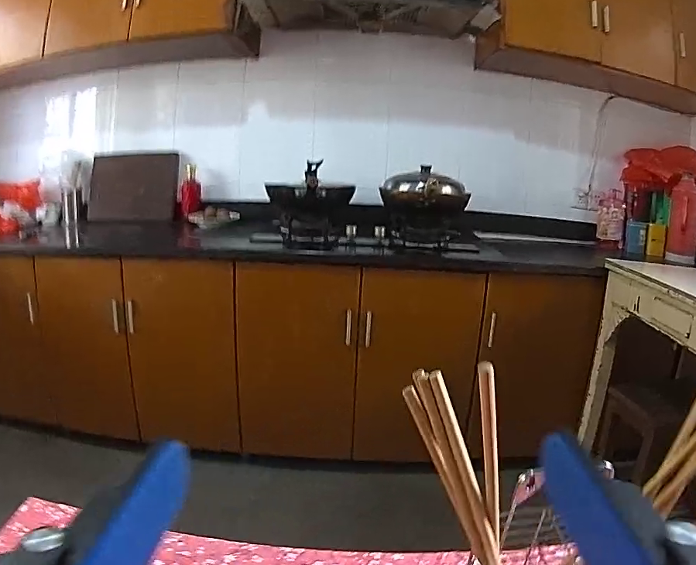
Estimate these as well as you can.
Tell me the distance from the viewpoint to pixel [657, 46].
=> About 4.5 ft.
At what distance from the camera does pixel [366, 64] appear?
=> About 5.8 ft.
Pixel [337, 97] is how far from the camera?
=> About 5.9 ft.
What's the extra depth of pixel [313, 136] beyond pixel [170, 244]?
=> About 1.3 ft.
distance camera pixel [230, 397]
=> About 4.8 ft.
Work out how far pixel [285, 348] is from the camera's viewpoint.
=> About 4.7 ft.
